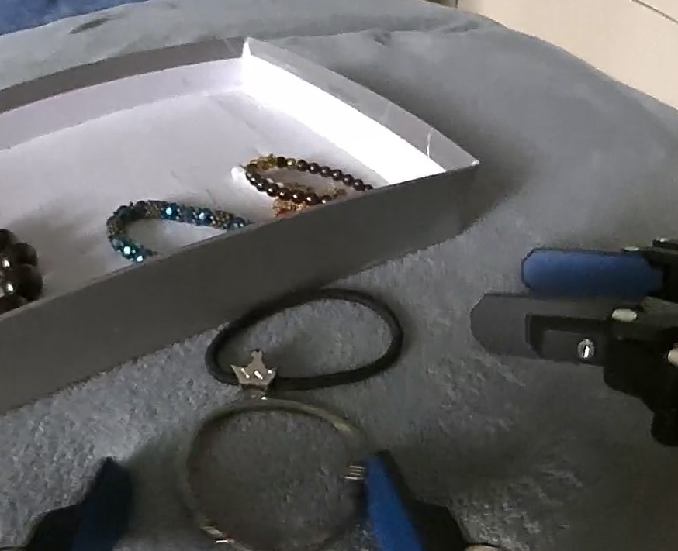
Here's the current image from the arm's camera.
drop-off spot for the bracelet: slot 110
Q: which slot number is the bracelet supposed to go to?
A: slot 110
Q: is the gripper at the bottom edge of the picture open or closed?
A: it's open, with a wide gap between its two blue-tipped fingers.
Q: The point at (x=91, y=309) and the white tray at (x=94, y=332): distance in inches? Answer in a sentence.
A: I get 0.4 inches.
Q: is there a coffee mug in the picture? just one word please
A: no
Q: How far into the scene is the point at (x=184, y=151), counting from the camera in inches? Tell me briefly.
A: 8.9 inches.
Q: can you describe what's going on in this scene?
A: a shallow box with a grey outside and white inside sits on a soft grey-blue blanket, with a few beaded bracelets in it. a black band with a crown charm and a thin metal bangle lie on the blanket in front of the box. blue and black gripper parts show at the bottom and on the right.
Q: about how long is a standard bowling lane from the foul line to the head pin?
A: it's about 60 feet, or roughly 18 meters.
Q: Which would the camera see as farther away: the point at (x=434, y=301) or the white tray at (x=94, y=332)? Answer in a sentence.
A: It would be the point at (x=434, y=301).
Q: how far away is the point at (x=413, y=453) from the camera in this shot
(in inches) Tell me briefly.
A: 4.8 inches from the camera.
